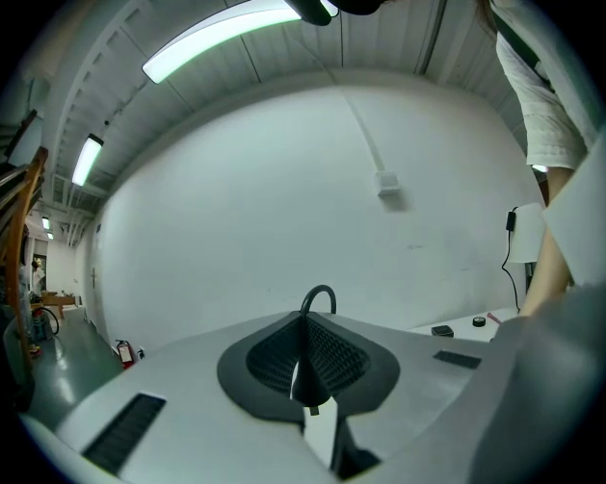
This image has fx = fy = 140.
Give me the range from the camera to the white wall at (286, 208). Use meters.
0.582
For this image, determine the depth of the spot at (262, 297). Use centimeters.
54.1
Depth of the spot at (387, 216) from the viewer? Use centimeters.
51.0
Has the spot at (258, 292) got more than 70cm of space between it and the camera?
no
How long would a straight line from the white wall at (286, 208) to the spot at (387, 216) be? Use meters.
0.402
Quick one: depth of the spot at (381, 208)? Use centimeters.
51.9
